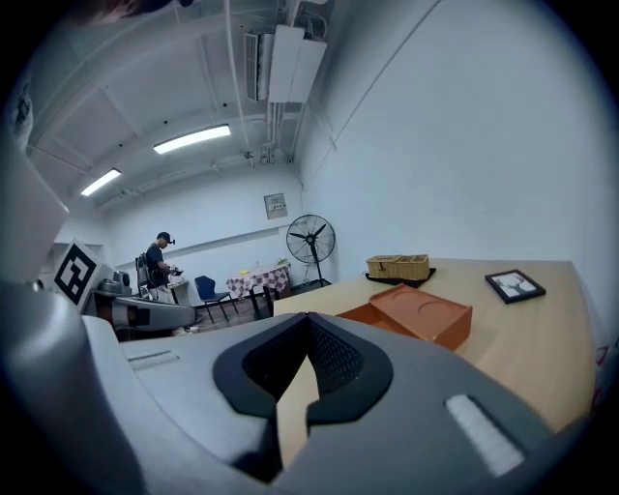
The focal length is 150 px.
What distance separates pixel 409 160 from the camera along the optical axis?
0.774 meters

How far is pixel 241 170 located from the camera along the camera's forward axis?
9.903ft

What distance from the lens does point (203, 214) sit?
109.88 inches

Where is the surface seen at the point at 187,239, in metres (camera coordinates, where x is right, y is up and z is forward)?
(-2.733, 0.066, 2.681)

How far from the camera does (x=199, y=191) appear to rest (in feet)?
9.057

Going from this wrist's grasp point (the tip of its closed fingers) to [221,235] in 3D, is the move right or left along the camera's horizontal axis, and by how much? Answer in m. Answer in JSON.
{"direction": "left", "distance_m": 1.932}

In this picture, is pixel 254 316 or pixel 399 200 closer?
pixel 399 200

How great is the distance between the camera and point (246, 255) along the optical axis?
119.70 inches

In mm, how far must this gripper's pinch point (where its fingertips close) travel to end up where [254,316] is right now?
2466

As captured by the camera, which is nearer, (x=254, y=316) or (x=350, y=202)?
(x=350, y=202)

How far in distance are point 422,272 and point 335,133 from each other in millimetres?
1749

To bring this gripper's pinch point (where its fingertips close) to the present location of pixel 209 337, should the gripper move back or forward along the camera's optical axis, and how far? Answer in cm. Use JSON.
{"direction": "back", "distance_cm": 5.1}

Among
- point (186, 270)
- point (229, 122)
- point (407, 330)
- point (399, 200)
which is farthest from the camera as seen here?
point (186, 270)

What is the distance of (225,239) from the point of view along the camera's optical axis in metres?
2.931

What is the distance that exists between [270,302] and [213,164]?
2.910 metres

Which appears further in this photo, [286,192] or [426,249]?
[286,192]

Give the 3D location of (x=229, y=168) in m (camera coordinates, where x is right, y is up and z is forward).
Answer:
(-1.875, 1.721, 2.945)

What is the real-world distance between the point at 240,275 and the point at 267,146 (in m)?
2.553

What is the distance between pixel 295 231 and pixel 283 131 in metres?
1.993

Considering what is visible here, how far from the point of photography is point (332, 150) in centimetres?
168.2

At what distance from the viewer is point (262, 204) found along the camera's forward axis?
314.1 cm

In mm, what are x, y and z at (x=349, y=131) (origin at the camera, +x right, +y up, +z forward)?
(405, 1139, 1251)

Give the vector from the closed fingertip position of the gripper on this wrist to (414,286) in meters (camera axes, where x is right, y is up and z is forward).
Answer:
(0.432, -0.128, 0.399)

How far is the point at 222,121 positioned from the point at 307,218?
7.204 ft

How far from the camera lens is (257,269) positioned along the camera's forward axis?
2.043 meters

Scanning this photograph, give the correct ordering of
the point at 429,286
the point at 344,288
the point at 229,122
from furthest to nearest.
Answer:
1. the point at 229,122
2. the point at 344,288
3. the point at 429,286

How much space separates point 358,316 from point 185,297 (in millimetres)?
3915
